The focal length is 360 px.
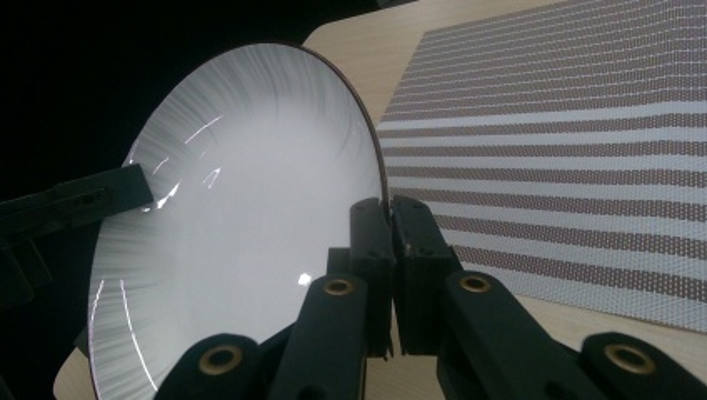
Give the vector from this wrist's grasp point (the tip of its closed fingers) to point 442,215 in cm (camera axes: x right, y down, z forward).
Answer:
(5.8, 0.6, 15.9)

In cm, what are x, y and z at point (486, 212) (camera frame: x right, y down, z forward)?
(9.4, 0.9, 25.6)

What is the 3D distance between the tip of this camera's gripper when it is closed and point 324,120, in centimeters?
7.8

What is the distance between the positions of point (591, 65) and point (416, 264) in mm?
303

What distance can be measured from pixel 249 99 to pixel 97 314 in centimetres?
13.8

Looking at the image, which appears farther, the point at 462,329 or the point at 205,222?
the point at 205,222

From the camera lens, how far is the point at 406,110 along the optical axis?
0.367 meters

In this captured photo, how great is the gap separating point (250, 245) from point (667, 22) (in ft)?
1.144

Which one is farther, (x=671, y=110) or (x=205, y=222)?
(x=671, y=110)

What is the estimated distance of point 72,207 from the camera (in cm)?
17.7

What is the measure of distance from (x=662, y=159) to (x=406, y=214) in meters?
0.217

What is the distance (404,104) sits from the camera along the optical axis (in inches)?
14.71

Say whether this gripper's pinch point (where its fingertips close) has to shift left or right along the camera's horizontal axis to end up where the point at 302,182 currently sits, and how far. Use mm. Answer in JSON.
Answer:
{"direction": "left", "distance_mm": 34}

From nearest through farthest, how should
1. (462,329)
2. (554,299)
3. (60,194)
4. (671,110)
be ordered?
(462,329) → (60,194) → (554,299) → (671,110)

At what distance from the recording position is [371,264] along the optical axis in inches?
3.00

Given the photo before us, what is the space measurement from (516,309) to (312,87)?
140 millimetres

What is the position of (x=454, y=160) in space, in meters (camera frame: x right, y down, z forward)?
(0.083, -0.032, 0.298)

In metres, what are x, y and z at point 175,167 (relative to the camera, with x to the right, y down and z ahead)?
(-0.101, -0.018, 0.206)

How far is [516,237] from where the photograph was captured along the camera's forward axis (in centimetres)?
23.6

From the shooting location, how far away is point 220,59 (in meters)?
0.186

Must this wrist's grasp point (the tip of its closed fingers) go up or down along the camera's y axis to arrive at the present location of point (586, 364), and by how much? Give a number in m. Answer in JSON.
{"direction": "down", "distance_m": 0.018}

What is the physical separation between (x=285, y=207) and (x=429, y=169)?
0.160 meters

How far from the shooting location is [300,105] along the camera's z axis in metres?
0.179

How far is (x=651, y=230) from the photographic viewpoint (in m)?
0.200

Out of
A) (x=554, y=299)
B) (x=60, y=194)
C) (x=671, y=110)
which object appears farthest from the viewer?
(x=671, y=110)

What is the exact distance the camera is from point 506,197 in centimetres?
25.5

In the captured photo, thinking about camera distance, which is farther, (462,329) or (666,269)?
(666,269)
